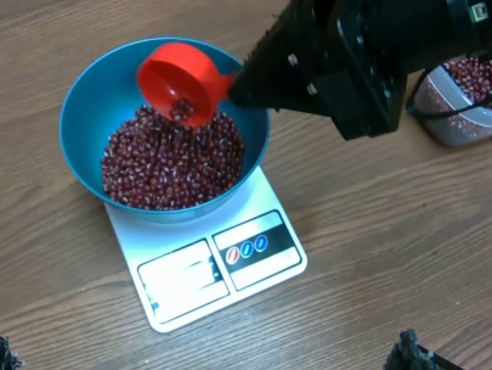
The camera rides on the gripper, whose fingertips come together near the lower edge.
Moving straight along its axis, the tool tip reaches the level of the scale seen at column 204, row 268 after 22.8 cm.
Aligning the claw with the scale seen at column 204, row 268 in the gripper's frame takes 0.1 cm to the left and 12.2 cm down.
